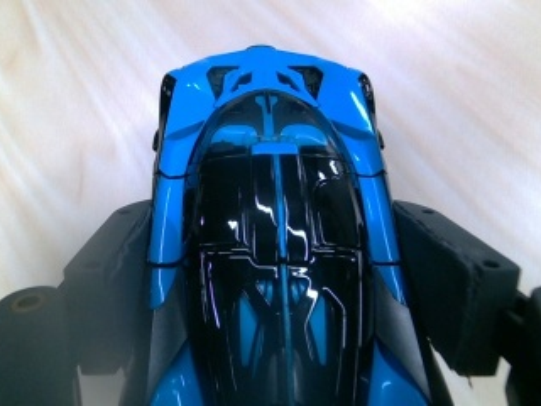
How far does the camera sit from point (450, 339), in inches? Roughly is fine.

roughly 3 in

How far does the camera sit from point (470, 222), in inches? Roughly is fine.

roughly 6 in

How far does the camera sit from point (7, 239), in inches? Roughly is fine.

roughly 5 in

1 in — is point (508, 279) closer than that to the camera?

nope

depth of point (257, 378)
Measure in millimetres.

roughly 62 mm

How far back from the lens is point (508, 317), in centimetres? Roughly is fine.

roughly 6 cm

